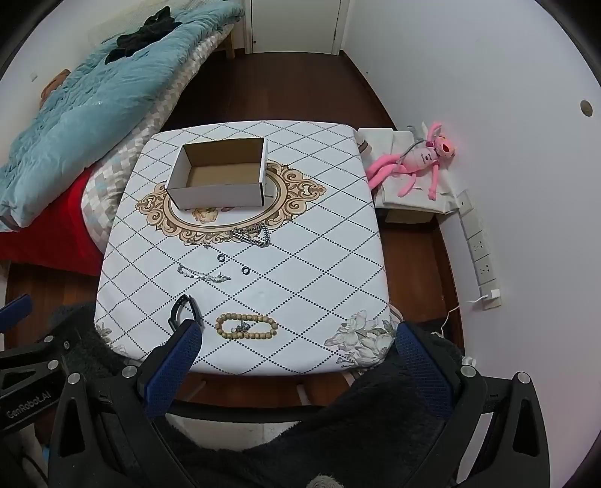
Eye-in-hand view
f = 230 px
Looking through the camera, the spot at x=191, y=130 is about 50.5 cm away.
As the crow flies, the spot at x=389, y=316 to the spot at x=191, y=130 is 63.5 cm.
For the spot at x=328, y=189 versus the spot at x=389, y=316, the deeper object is the spot at x=328, y=189.
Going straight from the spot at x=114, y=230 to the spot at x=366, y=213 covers 53.9 cm.
